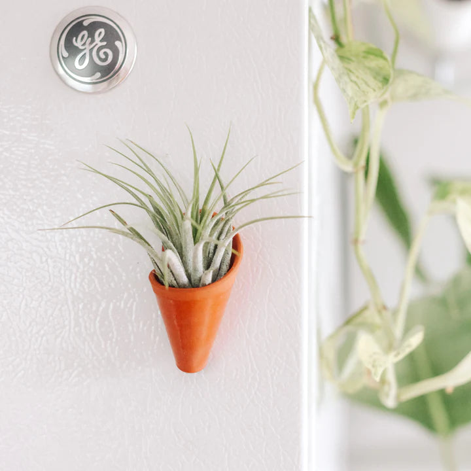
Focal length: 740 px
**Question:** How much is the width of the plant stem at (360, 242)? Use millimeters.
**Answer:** 5 mm, roughly.

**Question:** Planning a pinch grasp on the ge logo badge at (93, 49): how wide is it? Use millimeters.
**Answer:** That'd be about 36 mm.

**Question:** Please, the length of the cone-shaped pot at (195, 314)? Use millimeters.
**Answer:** That's around 56 mm.

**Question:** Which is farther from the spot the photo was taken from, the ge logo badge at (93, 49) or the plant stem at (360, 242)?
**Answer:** Farther: the plant stem

